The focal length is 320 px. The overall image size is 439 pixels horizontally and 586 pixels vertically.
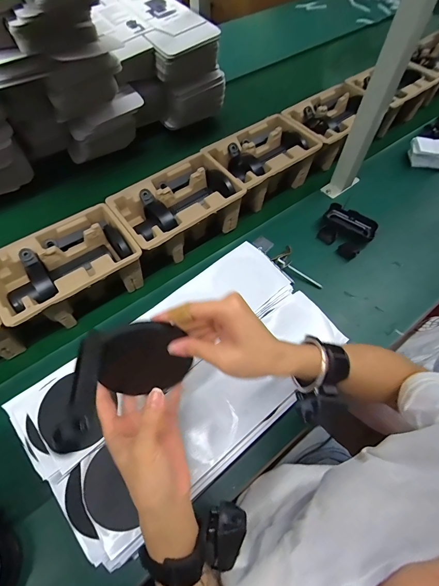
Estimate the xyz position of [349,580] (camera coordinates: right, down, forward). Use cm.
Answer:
(9.6, 21.2, 23.3)

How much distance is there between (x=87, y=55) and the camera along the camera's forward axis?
2.015ft

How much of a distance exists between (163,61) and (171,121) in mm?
133

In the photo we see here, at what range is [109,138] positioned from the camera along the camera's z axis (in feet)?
2.447

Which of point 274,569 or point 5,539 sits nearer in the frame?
point 274,569

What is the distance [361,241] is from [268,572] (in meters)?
0.553

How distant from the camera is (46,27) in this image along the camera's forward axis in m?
0.549

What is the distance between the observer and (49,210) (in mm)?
917

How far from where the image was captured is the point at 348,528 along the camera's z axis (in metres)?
0.266

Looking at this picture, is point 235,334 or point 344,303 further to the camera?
point 344,303

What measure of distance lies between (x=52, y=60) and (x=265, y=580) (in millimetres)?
836

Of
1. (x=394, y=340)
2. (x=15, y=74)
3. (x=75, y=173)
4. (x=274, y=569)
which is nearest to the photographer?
(x=274, y=569)

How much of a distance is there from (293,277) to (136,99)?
56.3 centimetres

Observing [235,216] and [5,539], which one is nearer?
[5,539]

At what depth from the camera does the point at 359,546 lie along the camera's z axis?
0.813 ft

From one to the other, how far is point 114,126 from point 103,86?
7.9 centimetres

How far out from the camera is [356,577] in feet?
0.762

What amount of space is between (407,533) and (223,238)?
546mm

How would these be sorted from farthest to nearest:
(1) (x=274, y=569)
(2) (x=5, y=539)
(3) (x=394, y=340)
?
(3) (x=394, y=340), (2) (x=5, y=539), (1) (x=274, y=569)

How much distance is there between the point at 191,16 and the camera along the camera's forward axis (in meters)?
0.766

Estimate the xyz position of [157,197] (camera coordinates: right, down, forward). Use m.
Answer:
(-0.115, -0.178, 0.591)

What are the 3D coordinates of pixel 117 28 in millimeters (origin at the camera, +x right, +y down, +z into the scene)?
(-251, -652, 779)

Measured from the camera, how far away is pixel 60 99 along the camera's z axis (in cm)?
64.9
